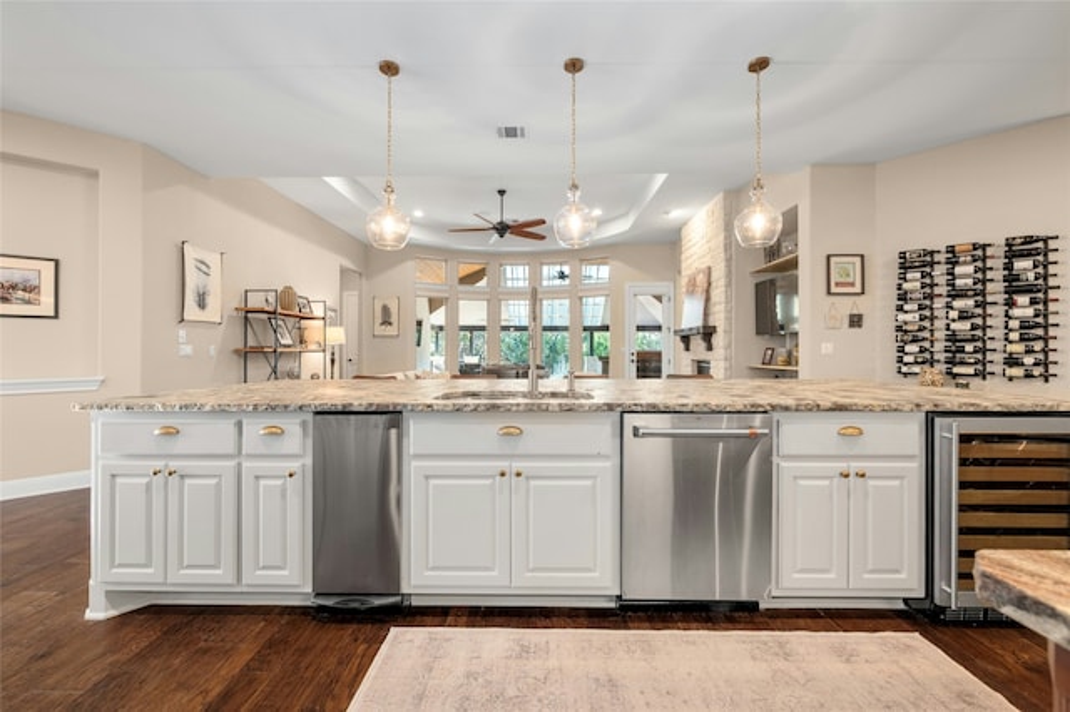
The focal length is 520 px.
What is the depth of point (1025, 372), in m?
4.01
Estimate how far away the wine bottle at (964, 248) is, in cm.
431.6
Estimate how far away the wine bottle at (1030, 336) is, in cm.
401.6
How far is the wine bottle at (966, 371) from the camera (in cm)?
432.0
